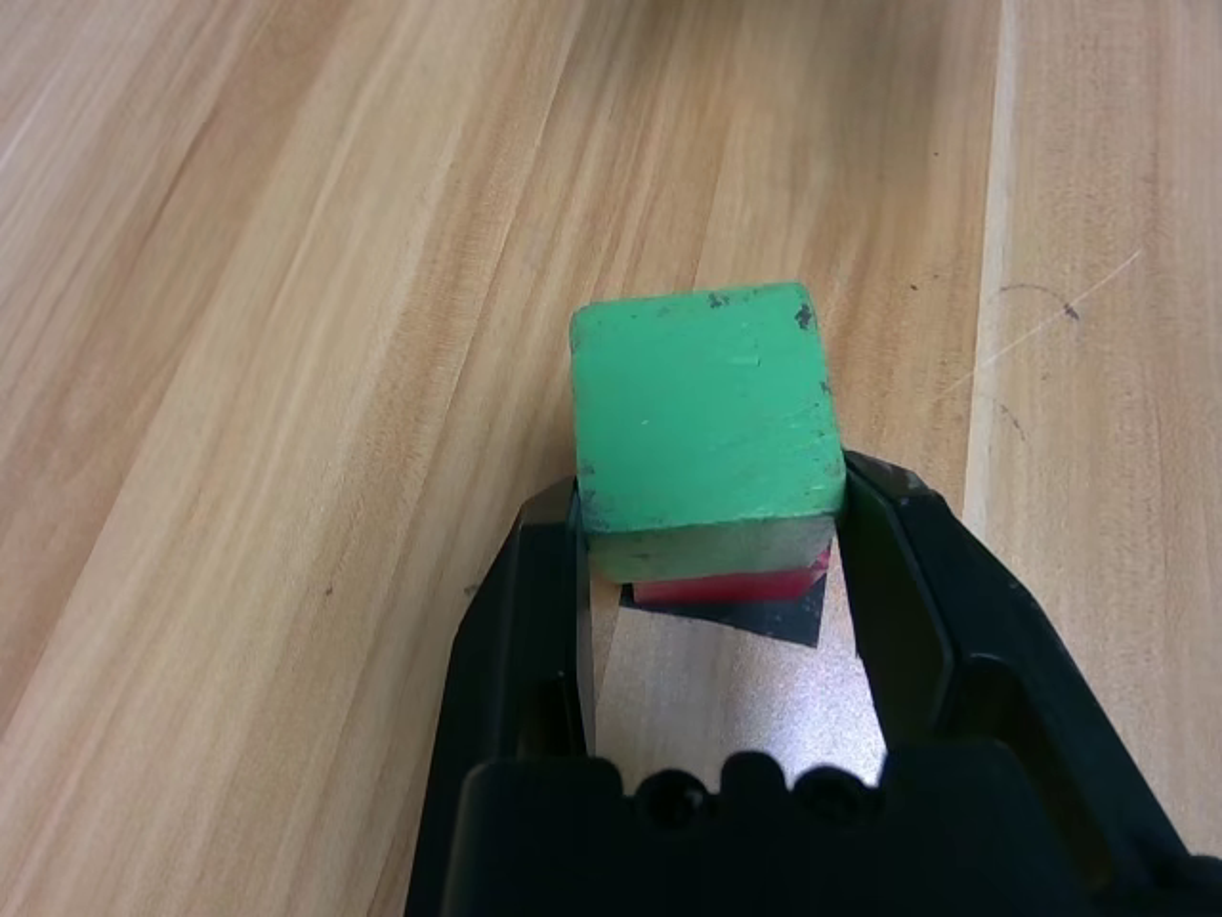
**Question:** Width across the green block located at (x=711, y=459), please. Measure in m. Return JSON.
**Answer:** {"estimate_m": 0.040}

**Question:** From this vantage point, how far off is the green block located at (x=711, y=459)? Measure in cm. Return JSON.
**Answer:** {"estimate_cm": 11.6}

